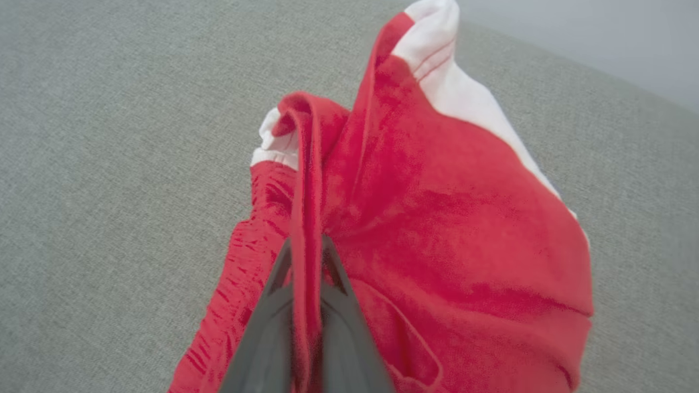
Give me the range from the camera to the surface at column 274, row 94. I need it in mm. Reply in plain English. It's 219 millimeters away.
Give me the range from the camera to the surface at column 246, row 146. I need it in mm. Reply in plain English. It's 200 millimeters away.
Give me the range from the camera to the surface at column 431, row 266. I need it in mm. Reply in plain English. It's 148 millimeters away.
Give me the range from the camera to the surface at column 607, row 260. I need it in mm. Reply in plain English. It's 180 millimeters away.
